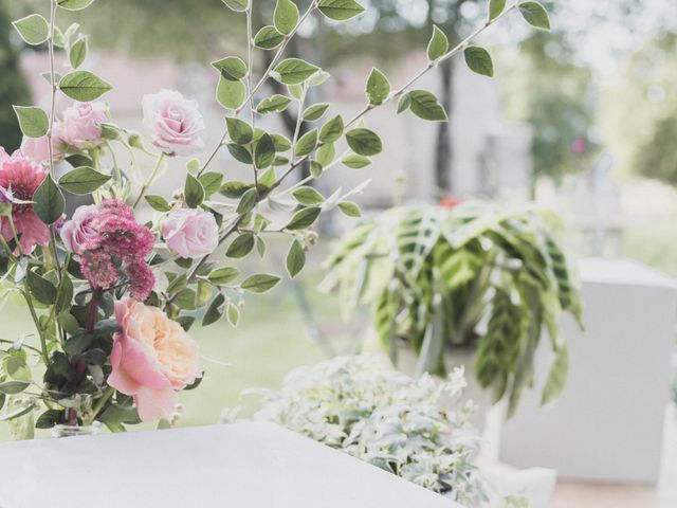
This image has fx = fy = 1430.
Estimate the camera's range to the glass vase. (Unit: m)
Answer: I'd estimate 1.25m.
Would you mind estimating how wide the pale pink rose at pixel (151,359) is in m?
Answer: 0.08m, roughly.
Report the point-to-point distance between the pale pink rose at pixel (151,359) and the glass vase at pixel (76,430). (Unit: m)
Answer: Around 0.10m, point to point.
